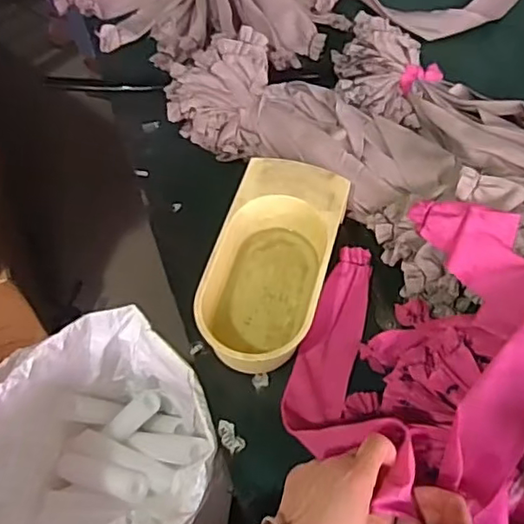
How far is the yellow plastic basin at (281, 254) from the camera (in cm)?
80.5
